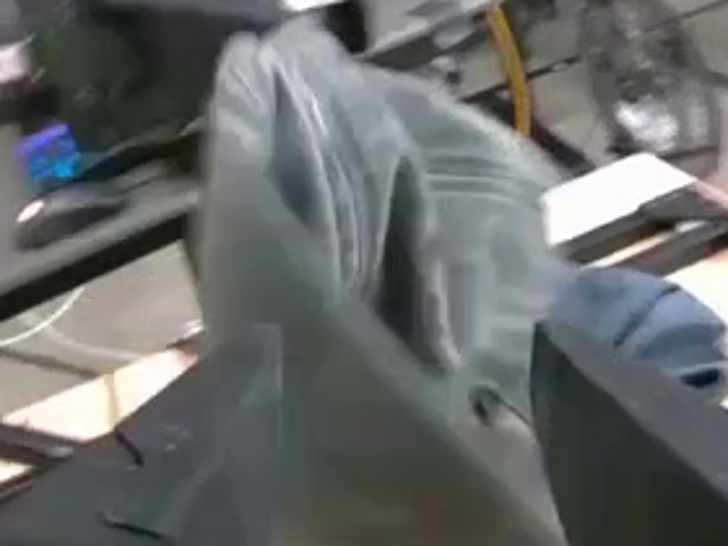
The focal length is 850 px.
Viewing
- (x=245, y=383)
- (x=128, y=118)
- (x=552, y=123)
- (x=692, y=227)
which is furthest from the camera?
(x=552, y=123)

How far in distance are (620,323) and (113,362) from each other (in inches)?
74.82

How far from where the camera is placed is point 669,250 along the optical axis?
0.704 m

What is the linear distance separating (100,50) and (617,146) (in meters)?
1.919

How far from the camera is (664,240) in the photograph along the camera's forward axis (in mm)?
723

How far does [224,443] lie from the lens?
0.073 m

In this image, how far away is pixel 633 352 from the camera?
60.0 cm

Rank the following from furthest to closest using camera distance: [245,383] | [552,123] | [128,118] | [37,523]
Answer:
[552,123]
[128,118]
[245,383]
[37,523]

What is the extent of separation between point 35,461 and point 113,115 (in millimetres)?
424

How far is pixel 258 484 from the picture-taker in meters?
0.090

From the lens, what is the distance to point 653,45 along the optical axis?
7.093ft

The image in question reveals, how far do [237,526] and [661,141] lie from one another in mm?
2148

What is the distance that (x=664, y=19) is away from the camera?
2221mm

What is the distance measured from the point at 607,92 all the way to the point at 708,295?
1504mm

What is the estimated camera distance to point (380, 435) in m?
0.150

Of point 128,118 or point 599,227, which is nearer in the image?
point 128,118

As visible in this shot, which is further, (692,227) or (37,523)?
(692,227)

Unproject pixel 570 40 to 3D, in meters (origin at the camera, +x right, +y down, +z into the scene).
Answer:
(0.801, -0.906, 3.232)

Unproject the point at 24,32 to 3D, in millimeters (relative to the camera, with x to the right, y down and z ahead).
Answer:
(-95, -67, 227)

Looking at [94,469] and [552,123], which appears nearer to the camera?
[94,469]

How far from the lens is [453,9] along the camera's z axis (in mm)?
968

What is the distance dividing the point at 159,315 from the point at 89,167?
1517mm

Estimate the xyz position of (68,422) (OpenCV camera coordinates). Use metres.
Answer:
(-0.259, 0.130, 0.741)
